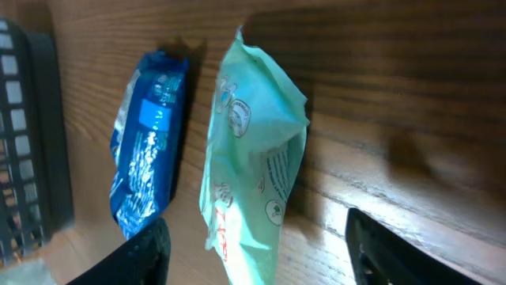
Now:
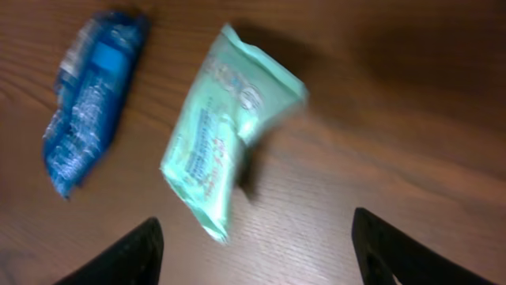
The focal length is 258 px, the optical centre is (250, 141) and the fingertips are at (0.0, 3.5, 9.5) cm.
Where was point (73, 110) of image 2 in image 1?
[130, 172]
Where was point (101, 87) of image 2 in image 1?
[151, 148]
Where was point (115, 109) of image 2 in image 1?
[170, 165]
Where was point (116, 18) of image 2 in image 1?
[161, 64]
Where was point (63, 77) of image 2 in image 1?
[117, 138]
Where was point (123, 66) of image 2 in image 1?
[171, 122]
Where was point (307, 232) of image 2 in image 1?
out of view
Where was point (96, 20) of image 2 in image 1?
[141, 71]
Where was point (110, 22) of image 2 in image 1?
[154, 72]
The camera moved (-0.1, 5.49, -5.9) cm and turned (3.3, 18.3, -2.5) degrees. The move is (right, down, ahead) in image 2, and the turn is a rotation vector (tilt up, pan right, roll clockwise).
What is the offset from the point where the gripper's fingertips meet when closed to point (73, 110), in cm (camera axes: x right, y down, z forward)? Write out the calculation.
In image 1: (130, 172)
Lens distortion: small
With the camera's turn undone = (130, 172) rotated by (-3.3, -18.3, 2.5) degrees = (3, 188)
Shift in y = 188 - 110 = 78 px
Pixels from centre = 188 - 141 = 47 px
Depth = (focal length * move down - pixels from centre * move ahead) / shift = (258 * 5.49 - 47 * (-5.9)) / 78 = (1416.42 - (-277.3)) / 78 = 1693.72 / 78 = 21.7 cm
Right of the camera: about -15.1 cm
Down from the camera: about -2.7 cm
From the fingertips = (right, down, depth) - fingertips = (-15.1, -2.7, 21.7) - (0.0, 3.5, 9.5) = (-15.1, -6.2, 12.2) cm
Between the fingers? no
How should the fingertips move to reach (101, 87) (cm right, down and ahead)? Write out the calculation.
In image 1: (151, 148)
Lens distortion: small
With the camera's turn undone = (151, 148) rotated by (-3.3, -18.3, 2.5) degrees = (38, 159)
Shift in y = 159 - 87 = 72 px
Pixels from centre = 159 - 141 = 18 px
Depth = (focal length * move down - pixels from centre * move ahead) / shift = (258 * 5.49 - 18 * (-5.9)) / 72 = (1416.42 - (-106.2)) / 72 = 1522.62 / 72 = 21.1 cm
Right of the camera: about -12.3 cm
Down from the camera: about -4.5 cm
From the fingertips = (right, down, depth) - fingertips = (-12.3, -4.5, 21.1) - (0.0, 3.5, 9.5) = (-12.3, -8.0, 11.6) cm
Between the fingers? no
